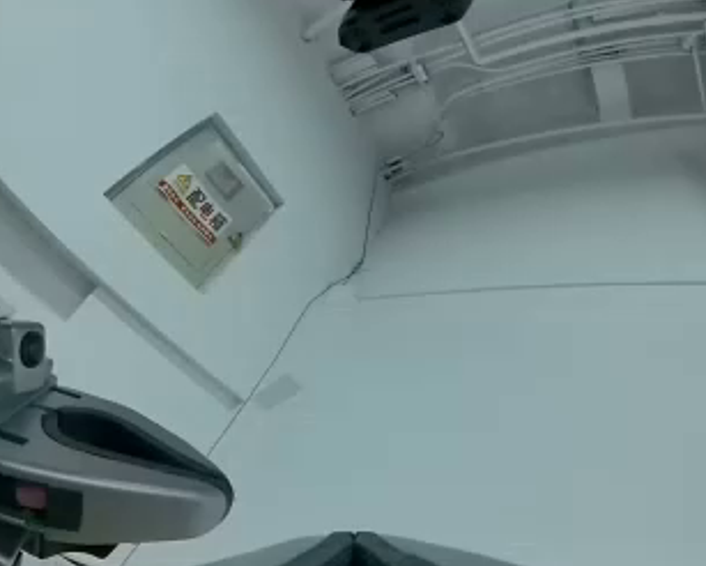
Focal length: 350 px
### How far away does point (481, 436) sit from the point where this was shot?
about 79.1 cm

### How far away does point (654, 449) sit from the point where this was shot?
about 54.4 cm

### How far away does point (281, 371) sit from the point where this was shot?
about 129.7 cm

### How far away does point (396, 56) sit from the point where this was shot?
about 167.5 cm

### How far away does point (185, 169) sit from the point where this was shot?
about 121.8 cm

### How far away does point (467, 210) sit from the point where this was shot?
about 164.7 cm

